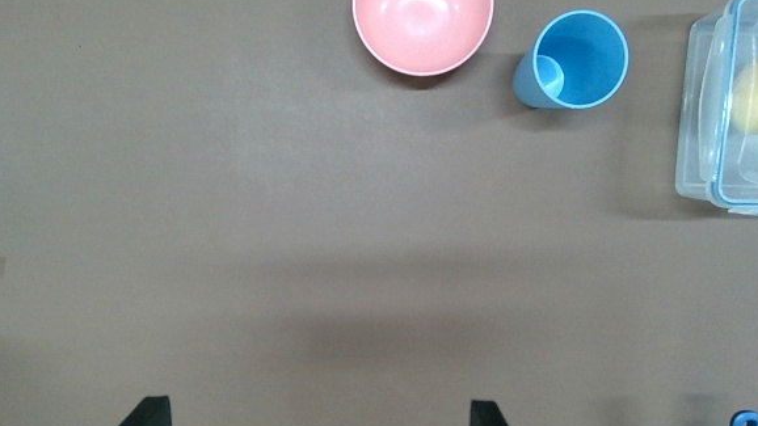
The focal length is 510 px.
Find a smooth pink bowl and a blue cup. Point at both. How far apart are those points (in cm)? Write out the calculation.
Smooth pink bowl: at (421, 1), depth ≈ 51.8 cm
Blue cup: at (578, 59), depth ≈ 49.6 cm
Difference in the image plane ≈ 16.6 cm
Depth difference = 51.8 − 49.6 = 2.2 cm
Distance = √(difference in the image plane² + depth difference²) = √(16.6² + 2.2²) = 16.7 cm
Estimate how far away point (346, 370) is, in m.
0.574
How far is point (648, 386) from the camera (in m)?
0.573
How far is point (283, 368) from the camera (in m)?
0.574
